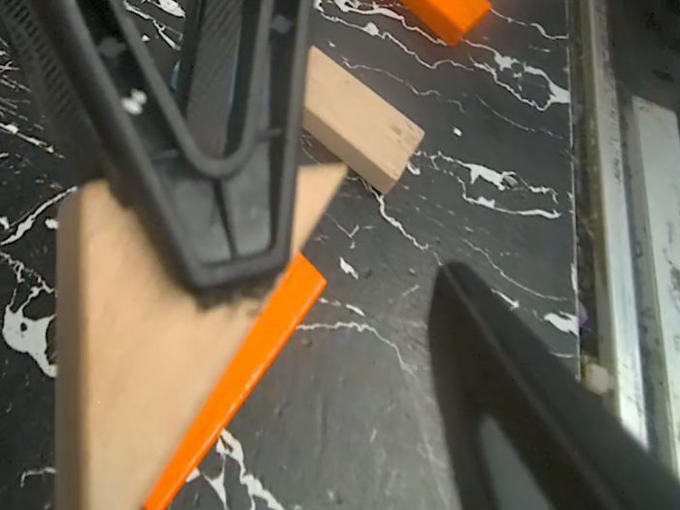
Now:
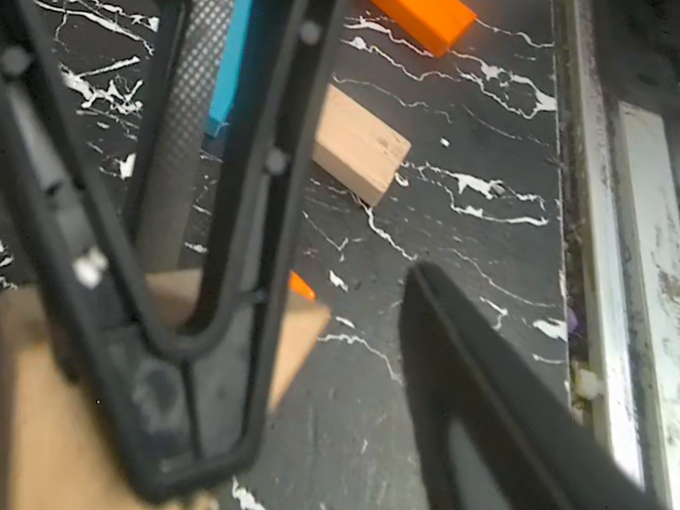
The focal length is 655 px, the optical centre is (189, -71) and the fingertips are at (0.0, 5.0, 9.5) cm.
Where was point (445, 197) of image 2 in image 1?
[457, 187]
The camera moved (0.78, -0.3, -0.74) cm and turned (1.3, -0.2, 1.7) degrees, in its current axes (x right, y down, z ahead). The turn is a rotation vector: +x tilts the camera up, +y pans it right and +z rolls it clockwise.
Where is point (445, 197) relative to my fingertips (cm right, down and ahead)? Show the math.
Same point in image 1: (457, 187)
Lens distortion: small
With the camera's turn undone = (457, 187) rotated by (-1.3, 0.2, -1.7) degrees = (470, 196)
Parallax in x = 470 - 445 = 25 px
Pixels from centre = 470 - 189 = 281 px
Depth = (focal length × move right - pixels from centre × move ahead) / parallax = (655 × 0.78 - 281 × (-0.74)) / 25 = (510.9 - (-207.94)) / 25 = 718.84 / 25 = 28.8 cm
Right of the camera ≈ 11.3 cm
Down from the camera ≈ 11.1 cm
Offset = (right, down, depth) - fingertips = (11.3, 11.1, 28.8) - (0.0, 5.0, 9.5) = (11.3, 6.1, 19.3) cm
Between the fingers? no
